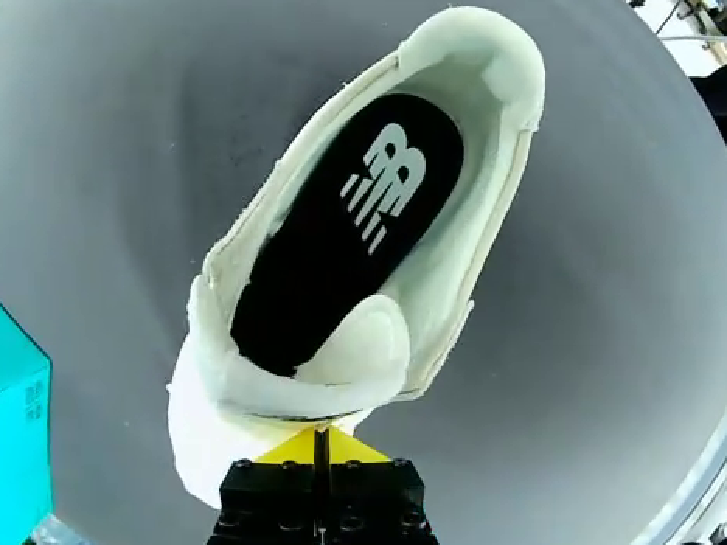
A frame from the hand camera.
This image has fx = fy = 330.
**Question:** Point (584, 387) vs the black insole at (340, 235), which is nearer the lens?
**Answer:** black insole at (340, 235)

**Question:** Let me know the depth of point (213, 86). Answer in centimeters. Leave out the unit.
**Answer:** 17.5

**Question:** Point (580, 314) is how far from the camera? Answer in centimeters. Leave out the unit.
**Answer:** 20.9

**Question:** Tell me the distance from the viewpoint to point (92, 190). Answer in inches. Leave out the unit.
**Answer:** 6.9

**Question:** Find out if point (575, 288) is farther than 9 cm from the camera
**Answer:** yes

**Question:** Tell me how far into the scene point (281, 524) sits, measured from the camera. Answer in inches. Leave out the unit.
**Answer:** 2.2

